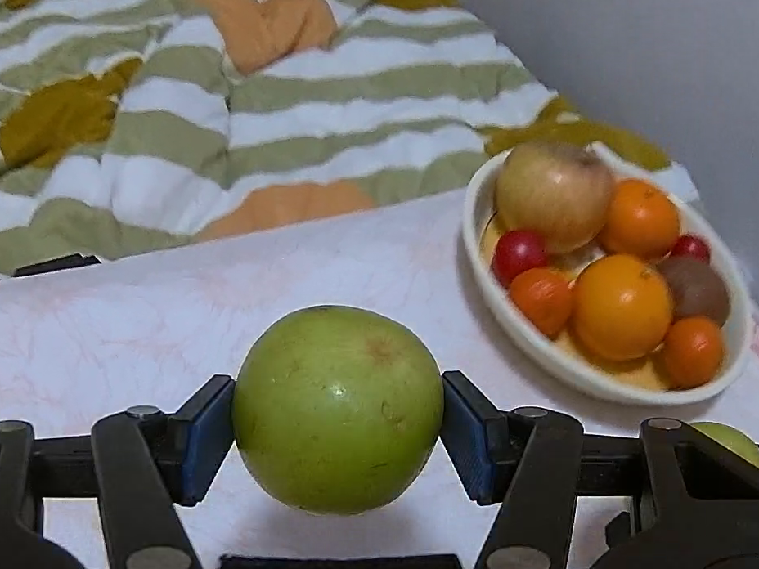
To push the kiwi at pixel x=696, y=286 toward the green round fruit at pixel x=337, y=408, should I put my hand on the right or left side of the kiwi at pixel x=696, y=286, as seen from the camera?
[A] left
[B] right
-> [B]
If a sonar at the camera pinged, whose echo would come back first, the green round fruit at pixel x=337, y=408 or the kiwi at pixel x=696, y=286?
[A] the kiwi
[B] the green round fruit
-> [B]
Should the photographer's focus distance for the green round fruit at pixel x=337, y=408 be set nearer or farther compared with that for the kiwi at pixel x=696, y=286?
[A] nearer
[B] farther
-> [A]
If the robot kept only the right half of the image, would the kiwi at pixel x=696, y=286 still be visible?
[A] yes
[B] no
-> [A]
